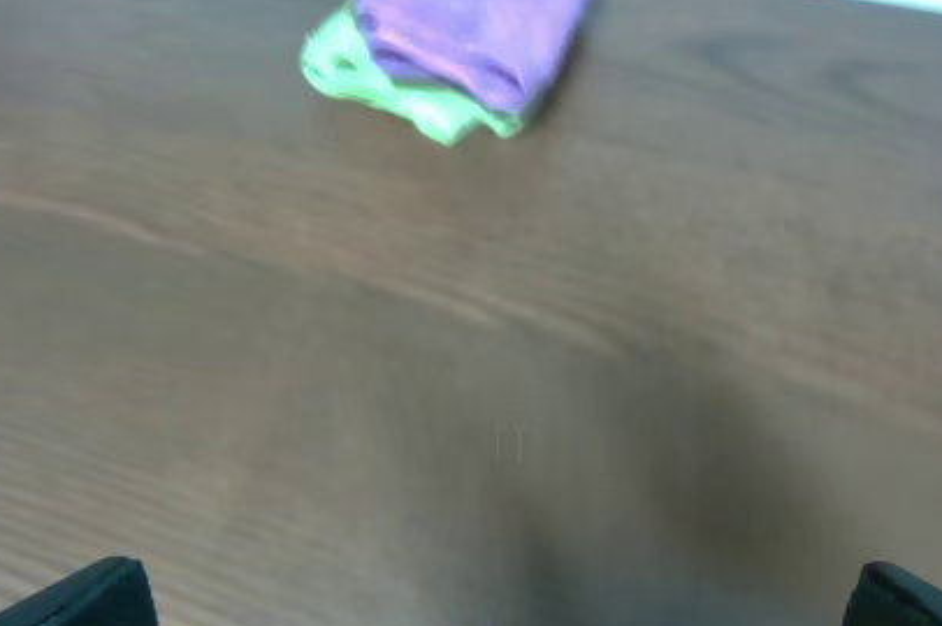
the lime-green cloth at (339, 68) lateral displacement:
3.6 in to the left.
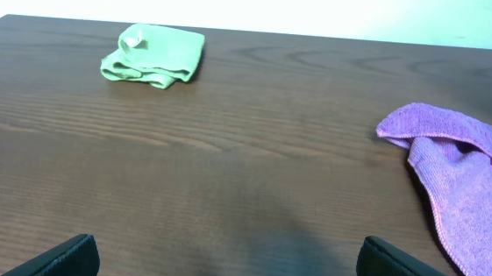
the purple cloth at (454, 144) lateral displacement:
10.6 in to the right.
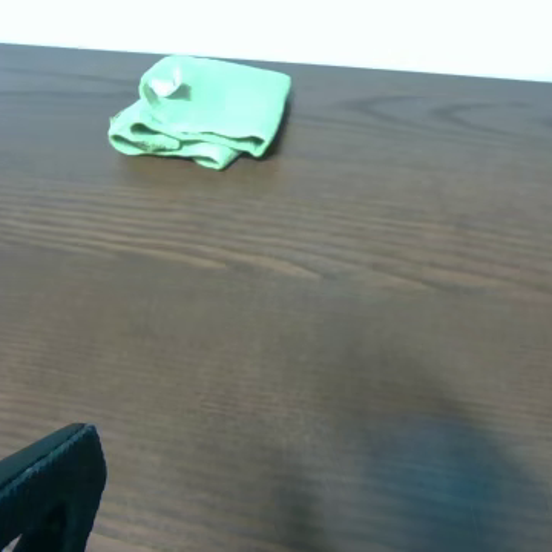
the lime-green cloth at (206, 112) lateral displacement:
4.1 in to the left.
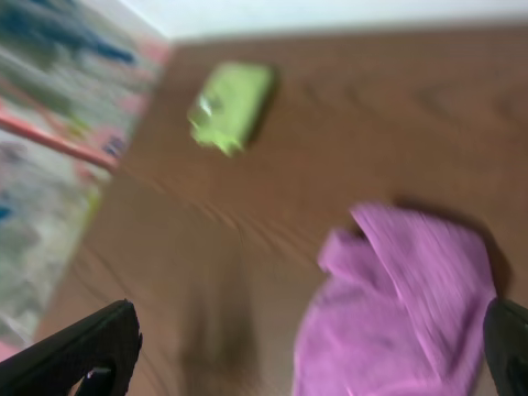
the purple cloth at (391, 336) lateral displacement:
3.4 in to the right.
